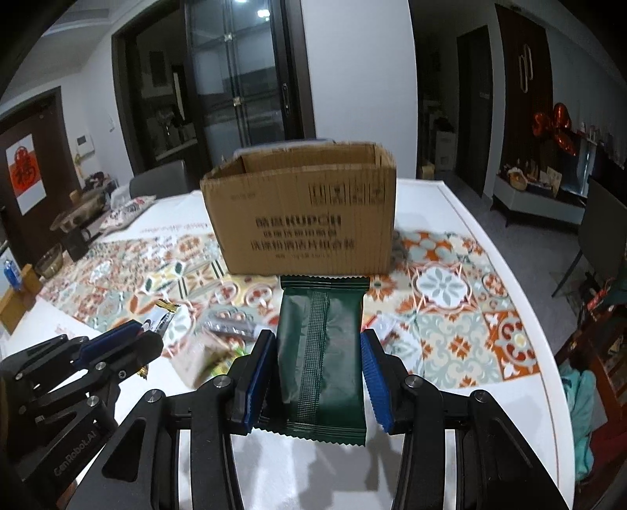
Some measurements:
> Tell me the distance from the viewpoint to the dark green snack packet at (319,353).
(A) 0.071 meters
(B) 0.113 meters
B
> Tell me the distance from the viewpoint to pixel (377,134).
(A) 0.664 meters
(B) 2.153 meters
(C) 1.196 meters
C
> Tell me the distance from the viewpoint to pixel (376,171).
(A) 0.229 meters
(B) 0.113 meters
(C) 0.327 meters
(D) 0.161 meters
A
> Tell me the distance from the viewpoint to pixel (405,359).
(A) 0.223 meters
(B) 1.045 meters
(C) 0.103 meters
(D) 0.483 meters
A
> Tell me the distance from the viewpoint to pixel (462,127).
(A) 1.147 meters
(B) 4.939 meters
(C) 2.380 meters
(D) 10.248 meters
C
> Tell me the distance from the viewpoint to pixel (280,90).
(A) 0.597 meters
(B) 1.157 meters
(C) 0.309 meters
B
